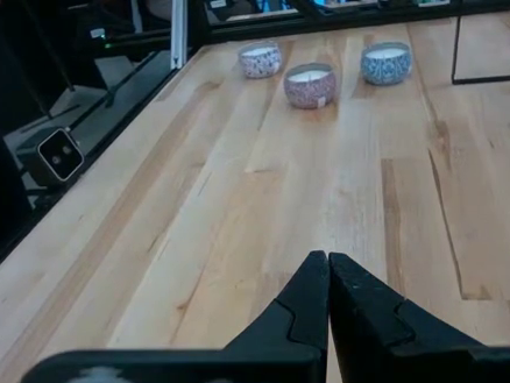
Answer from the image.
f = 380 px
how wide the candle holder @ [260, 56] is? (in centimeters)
6 centimetres

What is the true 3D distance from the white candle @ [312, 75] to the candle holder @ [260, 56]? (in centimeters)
12 centimetres

